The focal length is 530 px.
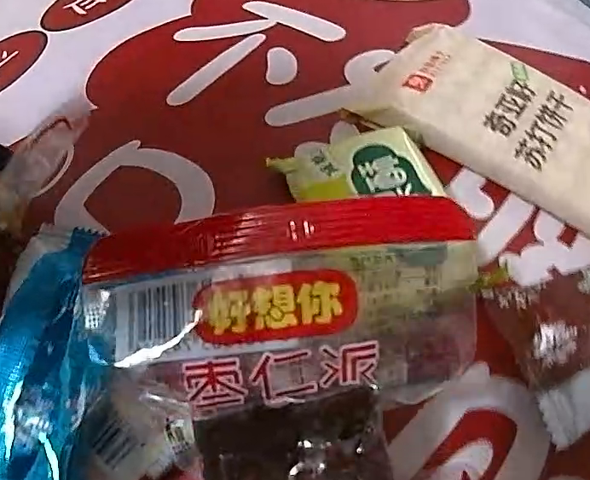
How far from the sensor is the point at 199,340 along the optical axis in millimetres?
100

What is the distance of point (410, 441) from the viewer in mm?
125

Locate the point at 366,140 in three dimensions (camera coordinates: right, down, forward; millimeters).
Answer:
(21, -31, 158)

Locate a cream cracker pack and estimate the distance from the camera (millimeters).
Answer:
(528, 141), 164 millimeters

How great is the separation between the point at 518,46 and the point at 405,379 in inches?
7.28

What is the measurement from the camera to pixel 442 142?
169 mm

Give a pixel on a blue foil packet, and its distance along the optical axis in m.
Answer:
(26, 390), 0.104 m

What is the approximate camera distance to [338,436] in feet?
0.32

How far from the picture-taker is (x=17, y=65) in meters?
0.23

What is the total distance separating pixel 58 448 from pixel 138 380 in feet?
0.09

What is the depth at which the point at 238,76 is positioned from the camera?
0.20m

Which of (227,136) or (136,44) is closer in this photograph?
(227,136)

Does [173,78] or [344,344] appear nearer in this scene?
[344,344]

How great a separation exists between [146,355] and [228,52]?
154 mm

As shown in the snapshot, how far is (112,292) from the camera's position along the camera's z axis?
10.4cm

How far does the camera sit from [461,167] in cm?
17.3

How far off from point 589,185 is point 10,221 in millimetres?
180

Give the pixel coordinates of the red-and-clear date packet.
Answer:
[290, 390]

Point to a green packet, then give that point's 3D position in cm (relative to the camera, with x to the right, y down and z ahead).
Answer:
(366, 168), at (2.0, -2.1, 15.2)

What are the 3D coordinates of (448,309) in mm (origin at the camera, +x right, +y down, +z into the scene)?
(33, 14, 107)

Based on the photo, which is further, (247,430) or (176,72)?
(176,72)
